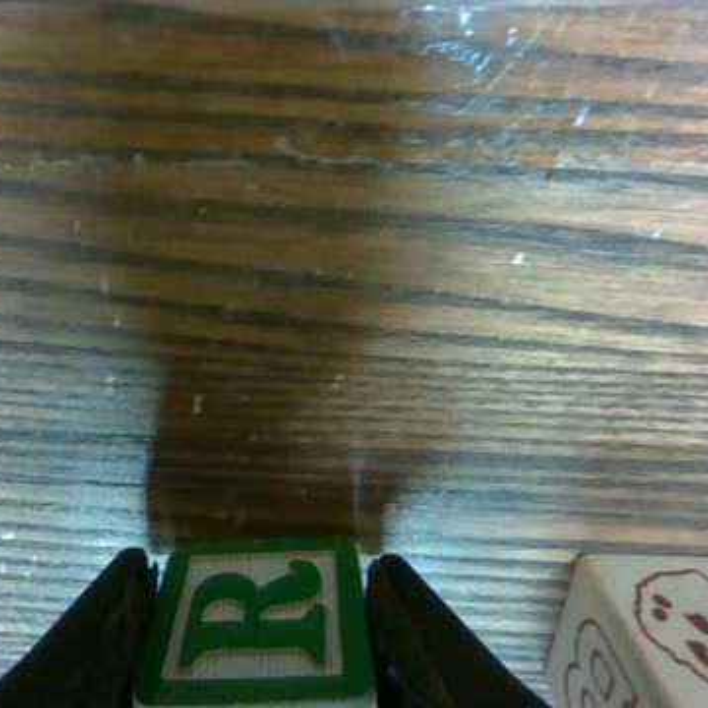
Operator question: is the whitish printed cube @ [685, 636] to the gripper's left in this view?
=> nope
